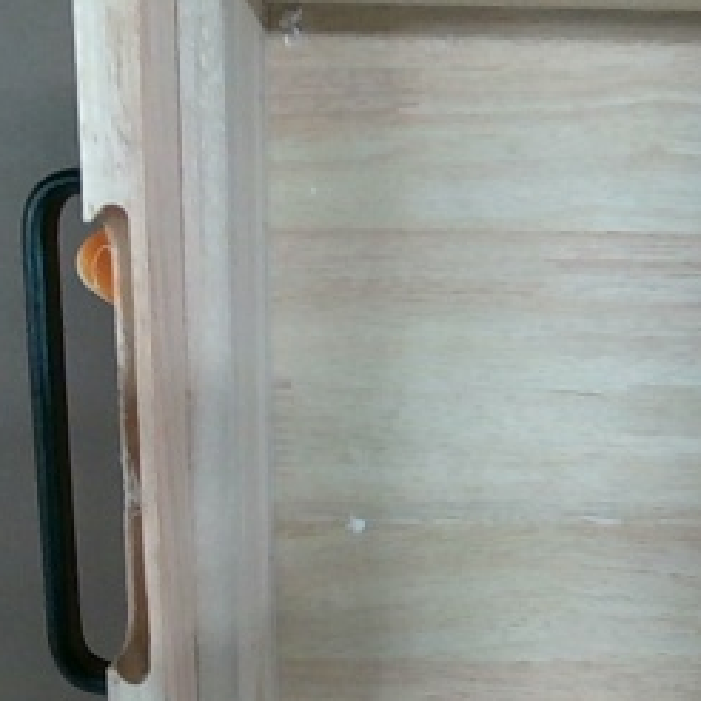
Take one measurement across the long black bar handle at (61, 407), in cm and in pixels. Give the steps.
Actual size ~ 16.1 cm
Edges: (48, 179), (78, 688)
Apparent size = sqrt((78 - 48)**2 + (688 - 179)**2) = 510 px
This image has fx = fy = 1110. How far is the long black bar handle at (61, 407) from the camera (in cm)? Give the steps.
Depth = focal length * actual size / apparent size = 1110 * 16.1 / 510 = 35.0 cm
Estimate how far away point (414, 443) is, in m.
0.395
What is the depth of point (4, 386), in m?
0.609
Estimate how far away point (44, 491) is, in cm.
34.7
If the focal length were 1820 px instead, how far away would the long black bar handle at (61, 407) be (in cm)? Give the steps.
Depth = focal length * actual size / apparent size = 1820 * 16.1 / 510 = 57.5 cm
